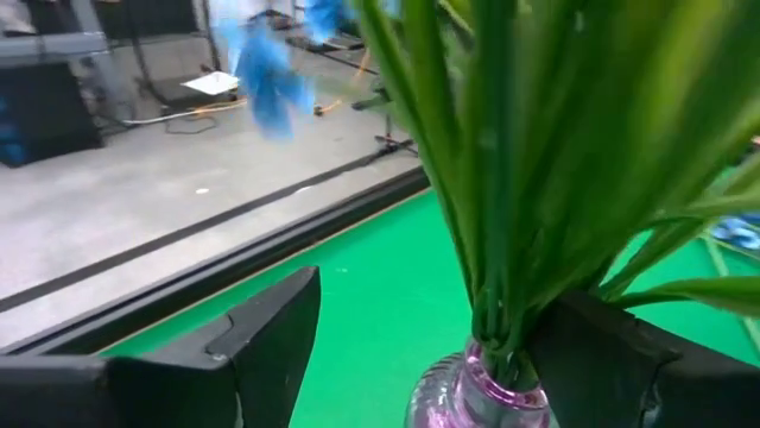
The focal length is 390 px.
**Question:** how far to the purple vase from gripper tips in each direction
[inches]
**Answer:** 0.5 inches right, 1.4 inches down, 0.3 inches back

